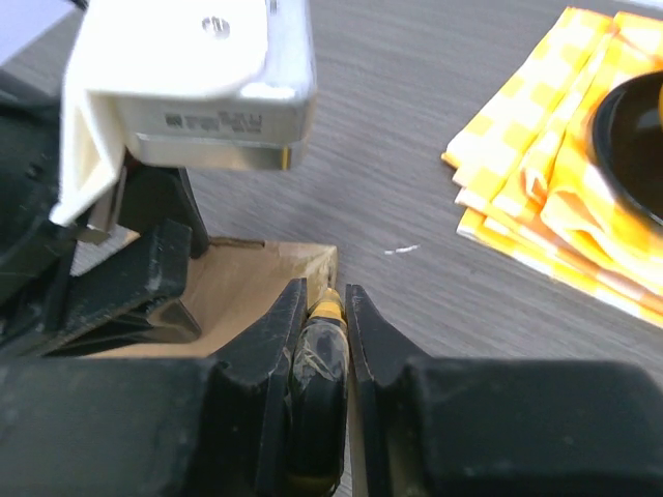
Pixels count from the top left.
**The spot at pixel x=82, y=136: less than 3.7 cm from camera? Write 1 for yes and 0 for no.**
0

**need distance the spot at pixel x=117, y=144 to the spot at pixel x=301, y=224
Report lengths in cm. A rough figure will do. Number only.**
20

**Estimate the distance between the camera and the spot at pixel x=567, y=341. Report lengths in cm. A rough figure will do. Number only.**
23

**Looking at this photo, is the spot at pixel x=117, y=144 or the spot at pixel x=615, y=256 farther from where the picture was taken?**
spot at pixel x=615, y=256

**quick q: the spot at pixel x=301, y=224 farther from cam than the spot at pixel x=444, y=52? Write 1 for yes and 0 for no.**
0

